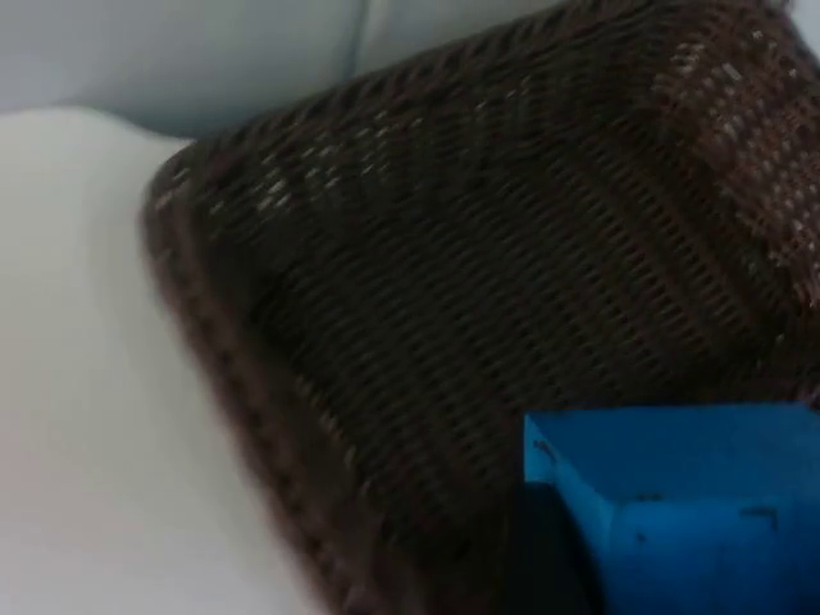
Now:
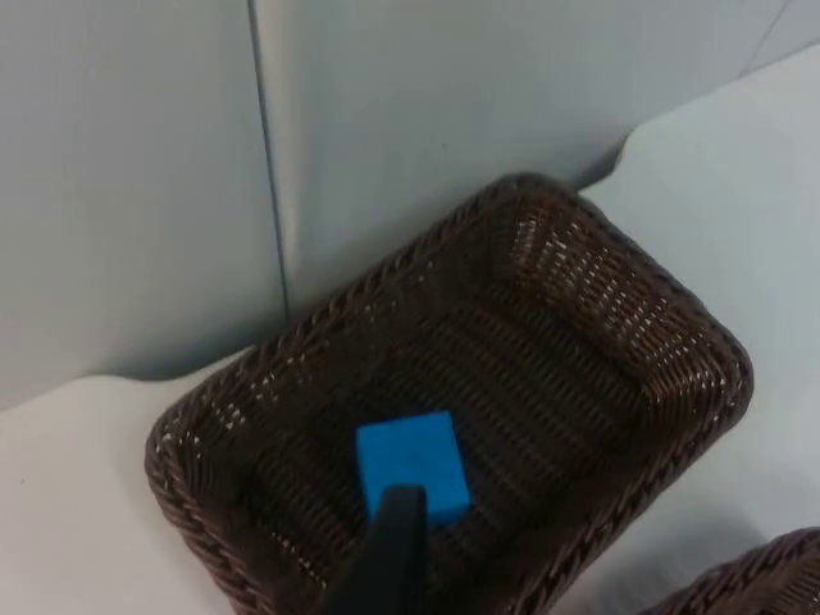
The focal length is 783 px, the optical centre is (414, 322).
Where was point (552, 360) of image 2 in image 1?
[686, 227]
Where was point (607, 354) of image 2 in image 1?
[756, 234]
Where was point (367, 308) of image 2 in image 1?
[481, 83]
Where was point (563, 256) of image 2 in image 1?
[730, 91]
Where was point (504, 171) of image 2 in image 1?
out of view
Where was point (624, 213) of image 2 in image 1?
hidden
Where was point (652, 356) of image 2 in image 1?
[817, 245]
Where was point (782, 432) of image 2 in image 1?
out of view
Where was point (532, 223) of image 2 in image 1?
[702, 36]
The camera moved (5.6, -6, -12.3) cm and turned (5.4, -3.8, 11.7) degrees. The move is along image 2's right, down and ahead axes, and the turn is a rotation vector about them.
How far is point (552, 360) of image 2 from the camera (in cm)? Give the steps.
Match in image 1: (686, 227)
Lens distortion: small
With the camera's turn undone = (686, 227) rotated by (-5.4, 3.8, -11.7) degrees = (724, 240)
Parallax in x = 724 − 552 = 172 px
Pixels from centre = 724 − 414 = 310 px
Depth = (focal length × move right − pixels from centre × move ahead) / parallax = (783 × 5.6 − 310 × (-12.3)) / 172 = (4384.8 − (-3813)) / 172 = 8197.8 / 172 = 47.7 cm
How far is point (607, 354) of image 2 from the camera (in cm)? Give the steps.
Match in image 1: (756, 234)
Lens distortion: small
With the camera's turn undone = (756, 234) rotated by (-5.4, 3.8, -11.7) degrees = (797, 232)
Parallax in x = 797 − 607 = 190 px
Pixels from centre = 797 − 414 = 383 px
Depth = (focal length × move right − pixels from centre × move ahead) / parallax = (783 × 5.6 − 383 × (-12.3)) / 190 = (4384.8 − (-4710.9)) / 190 = 9095.7 / 190 = 47.9 cm
